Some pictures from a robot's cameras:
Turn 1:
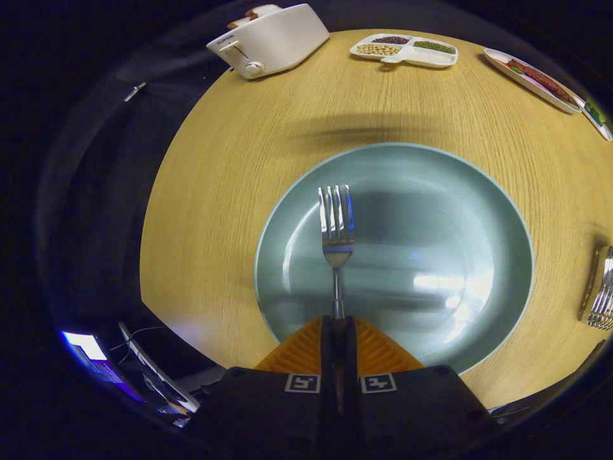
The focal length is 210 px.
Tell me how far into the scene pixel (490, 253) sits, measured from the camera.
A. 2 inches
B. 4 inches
B.
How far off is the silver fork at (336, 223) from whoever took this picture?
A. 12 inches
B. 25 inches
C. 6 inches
C.
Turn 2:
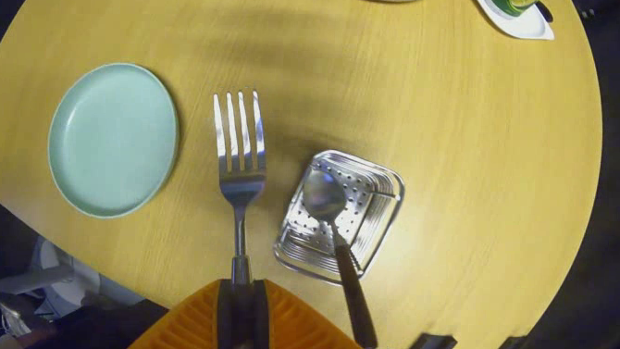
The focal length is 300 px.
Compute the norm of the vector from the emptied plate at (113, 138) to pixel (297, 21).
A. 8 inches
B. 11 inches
B.
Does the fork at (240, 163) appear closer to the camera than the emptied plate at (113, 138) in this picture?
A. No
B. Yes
B.
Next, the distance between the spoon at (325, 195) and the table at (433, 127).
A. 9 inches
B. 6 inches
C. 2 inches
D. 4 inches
B.
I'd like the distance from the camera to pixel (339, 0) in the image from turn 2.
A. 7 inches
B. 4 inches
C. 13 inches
C.
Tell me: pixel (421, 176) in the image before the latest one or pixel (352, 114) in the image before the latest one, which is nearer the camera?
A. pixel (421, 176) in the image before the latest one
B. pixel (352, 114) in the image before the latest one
A.
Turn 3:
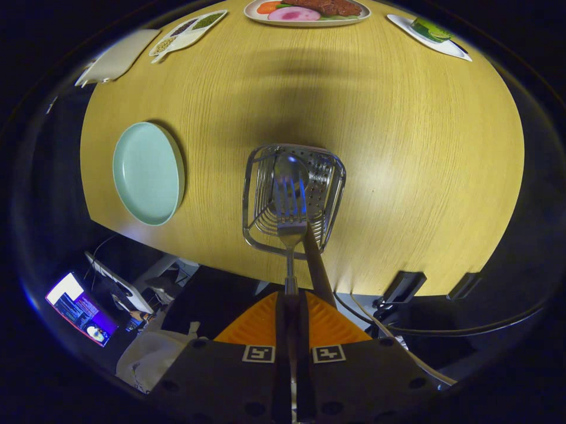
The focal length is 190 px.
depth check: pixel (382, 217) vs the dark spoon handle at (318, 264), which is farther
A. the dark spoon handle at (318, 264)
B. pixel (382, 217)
B.
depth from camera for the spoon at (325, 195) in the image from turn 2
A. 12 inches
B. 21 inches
A.
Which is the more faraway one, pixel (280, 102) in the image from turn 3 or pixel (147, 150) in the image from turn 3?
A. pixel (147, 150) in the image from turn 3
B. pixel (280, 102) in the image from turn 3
A.
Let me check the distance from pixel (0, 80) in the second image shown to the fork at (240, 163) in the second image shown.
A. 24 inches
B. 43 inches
A.
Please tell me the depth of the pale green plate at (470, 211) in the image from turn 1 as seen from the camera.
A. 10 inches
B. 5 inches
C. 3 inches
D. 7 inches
B.
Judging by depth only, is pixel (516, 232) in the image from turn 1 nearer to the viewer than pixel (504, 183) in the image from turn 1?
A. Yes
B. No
A.
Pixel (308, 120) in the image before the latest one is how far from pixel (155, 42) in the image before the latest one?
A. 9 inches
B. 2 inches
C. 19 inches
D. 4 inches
A.
